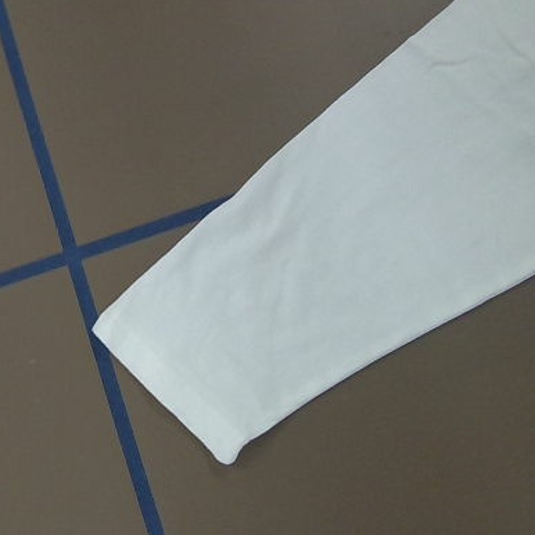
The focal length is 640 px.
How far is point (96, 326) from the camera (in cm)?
43.4
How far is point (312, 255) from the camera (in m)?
0.435
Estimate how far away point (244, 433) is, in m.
0.417
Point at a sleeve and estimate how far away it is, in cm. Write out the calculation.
Position in the image: (409, 212)
Edges: (330, 105), (490, 297)
Apparent span = √((490 - 330)² + (297 - 105)²) = 250 px
True span ≈ 16.8 cm
Depth = focal length · true span / apparent span = 640 · 16.8 / 250 = 43.0 cm
